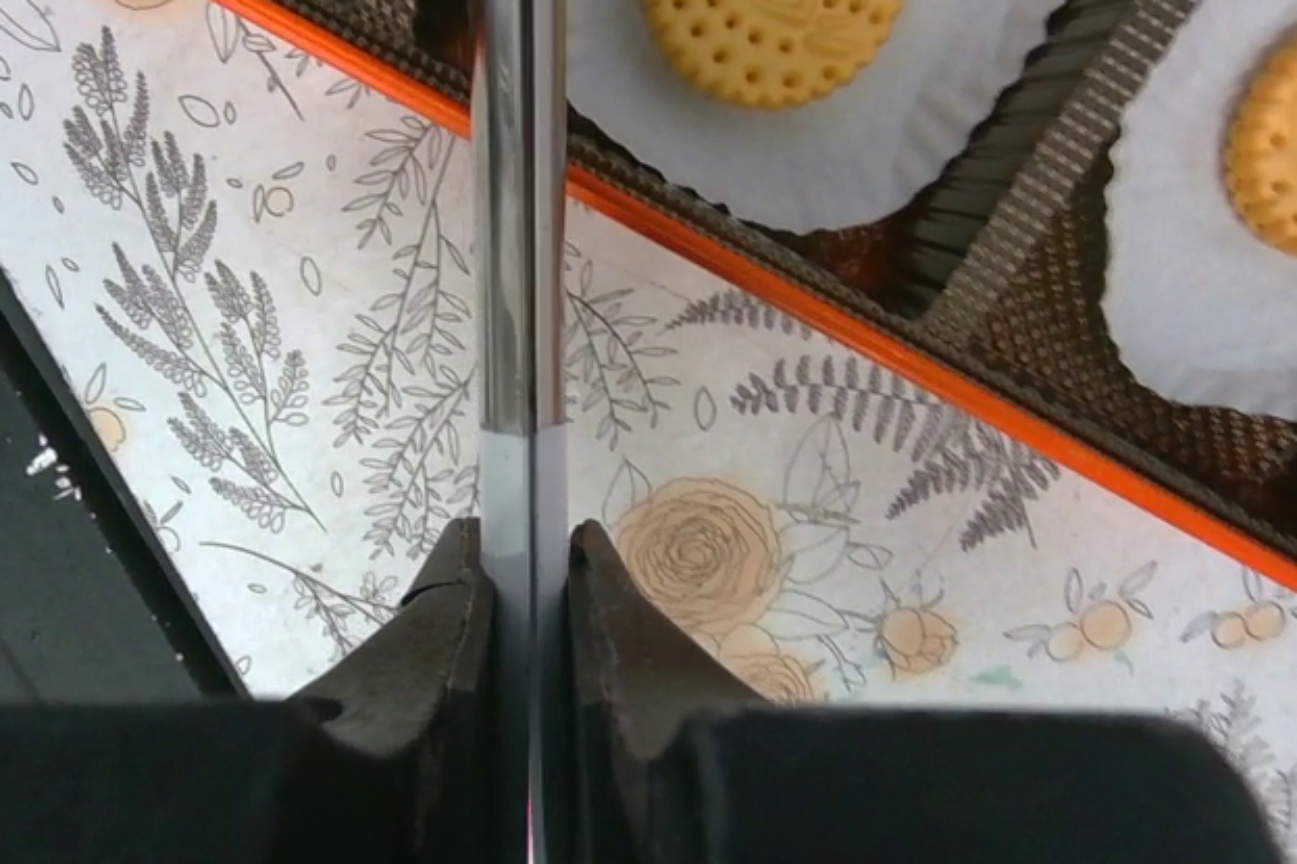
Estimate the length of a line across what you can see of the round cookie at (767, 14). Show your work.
Actual span ≈ 4.4 cm
Opposite edges: (646, 14), (896, 14)
Apparent span = 896 - 646 = 250 px
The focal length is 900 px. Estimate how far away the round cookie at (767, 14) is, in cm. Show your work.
Depth = focal length × actual span / apparent span = 900 × 4.4 / 250 = 15.8 cm
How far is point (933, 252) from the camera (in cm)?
15.3
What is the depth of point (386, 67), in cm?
13.0
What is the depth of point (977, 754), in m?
0.032
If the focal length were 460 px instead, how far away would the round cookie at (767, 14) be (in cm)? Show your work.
Depth = focal length × actual span / apparent span = 460 × 4.4 / 250 = 8.1 cm
